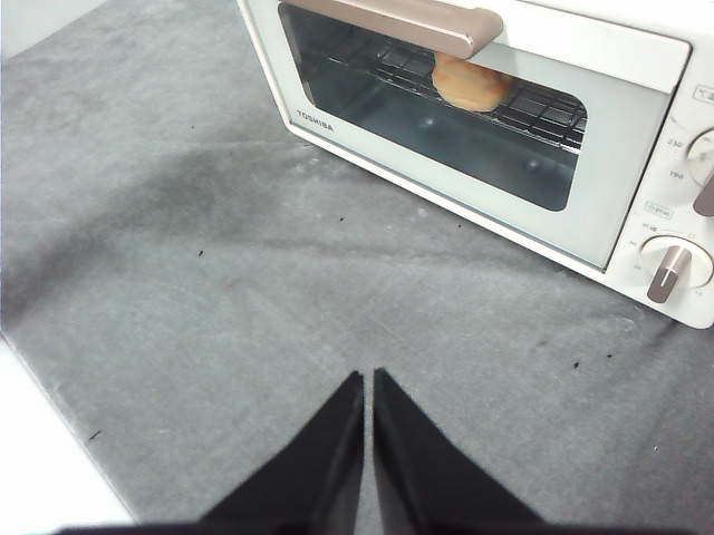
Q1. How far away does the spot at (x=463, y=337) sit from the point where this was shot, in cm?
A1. About 35.4 centimetres.

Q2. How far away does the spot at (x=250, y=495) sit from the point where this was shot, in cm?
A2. About 7.2 centimetres.

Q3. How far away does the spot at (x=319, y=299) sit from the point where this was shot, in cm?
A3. About 39.1 centimetres.

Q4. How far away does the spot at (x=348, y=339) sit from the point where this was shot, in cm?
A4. About 36.8 centimetres.

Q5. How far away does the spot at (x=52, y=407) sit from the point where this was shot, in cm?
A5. About 37.5 centimetres.

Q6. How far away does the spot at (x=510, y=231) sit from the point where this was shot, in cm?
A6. About 36.0 centimetres.

